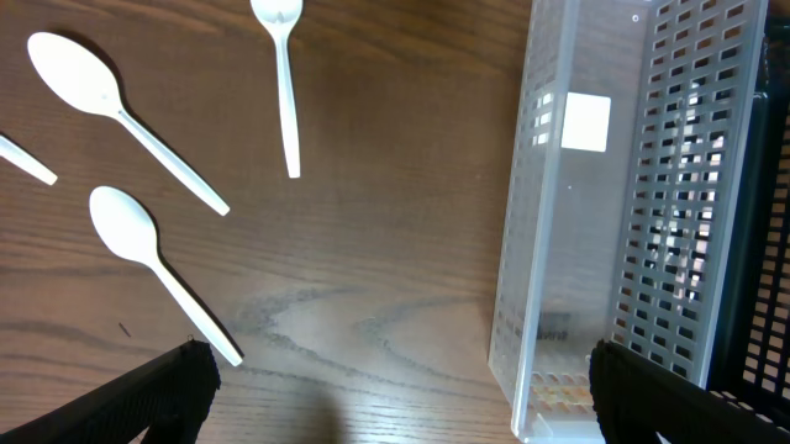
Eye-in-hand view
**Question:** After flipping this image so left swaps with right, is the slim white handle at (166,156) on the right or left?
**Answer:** right

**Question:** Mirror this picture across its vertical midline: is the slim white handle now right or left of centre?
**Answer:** right

